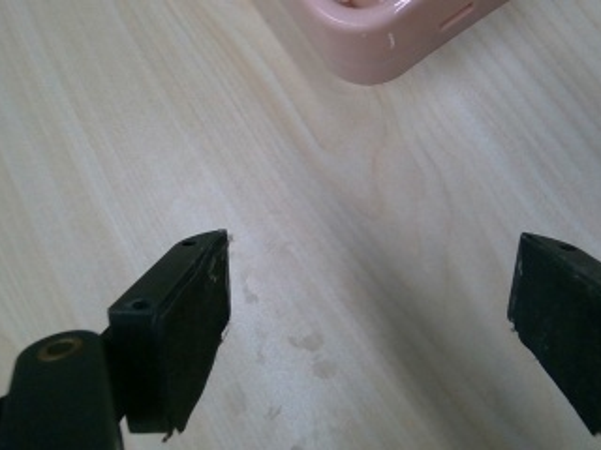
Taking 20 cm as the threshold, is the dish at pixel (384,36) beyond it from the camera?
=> No.
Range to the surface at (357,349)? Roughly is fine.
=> 14 cm.
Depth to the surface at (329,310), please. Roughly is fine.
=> 15 cm.
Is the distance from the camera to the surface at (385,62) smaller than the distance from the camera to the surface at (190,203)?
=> Yes.
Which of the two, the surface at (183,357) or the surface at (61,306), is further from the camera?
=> The surface at (61,306).
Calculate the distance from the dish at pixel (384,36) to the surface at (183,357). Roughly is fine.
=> 11 cm.
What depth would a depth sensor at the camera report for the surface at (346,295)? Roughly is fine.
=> 15 cm.
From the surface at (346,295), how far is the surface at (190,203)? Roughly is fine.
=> 7 cm.
